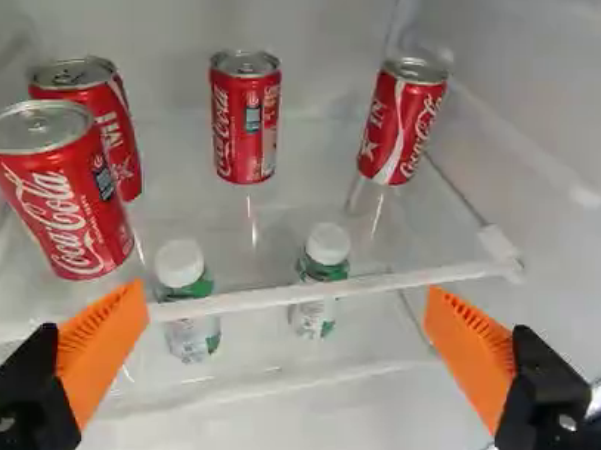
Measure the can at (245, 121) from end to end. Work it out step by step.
Actual size ≈ 10.9 cm
Endpoints: (245, 50), (245, 185)
Size in pixels = 185 - 50 = 135 px
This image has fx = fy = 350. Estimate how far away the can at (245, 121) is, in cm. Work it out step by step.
Distance = focal length * actual size / size in pixels = 350 * 10.9 / 135 = 28.3 cm
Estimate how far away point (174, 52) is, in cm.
36.6
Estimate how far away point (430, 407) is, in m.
0.425
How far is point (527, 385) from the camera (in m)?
0.106
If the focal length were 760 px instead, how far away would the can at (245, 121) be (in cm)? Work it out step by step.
Distance = focal length * actual size / size in pixels = 760 * 10.9 / 135 = 61.4 cm
